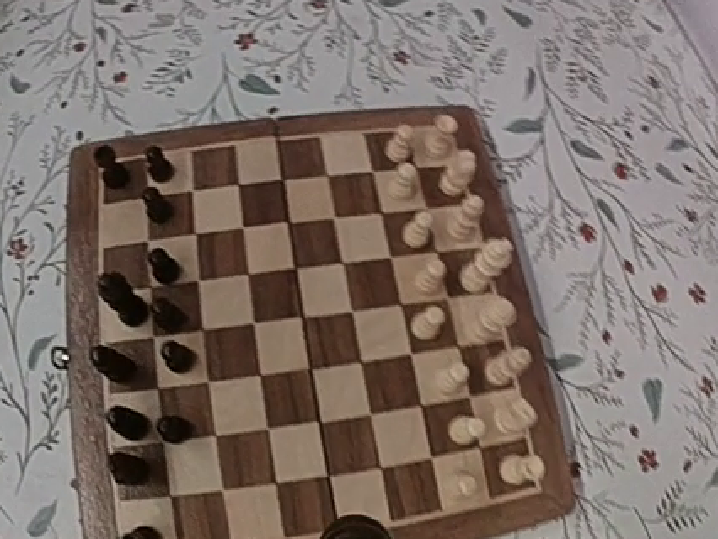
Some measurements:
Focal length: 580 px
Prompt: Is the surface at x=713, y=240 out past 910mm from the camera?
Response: No.

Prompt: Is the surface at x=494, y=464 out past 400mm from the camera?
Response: No.

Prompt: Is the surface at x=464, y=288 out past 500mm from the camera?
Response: No.

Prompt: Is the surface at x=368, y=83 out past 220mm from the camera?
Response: Yes.

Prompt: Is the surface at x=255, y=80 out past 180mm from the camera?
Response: Yes.

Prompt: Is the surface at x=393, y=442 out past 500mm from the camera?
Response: No.

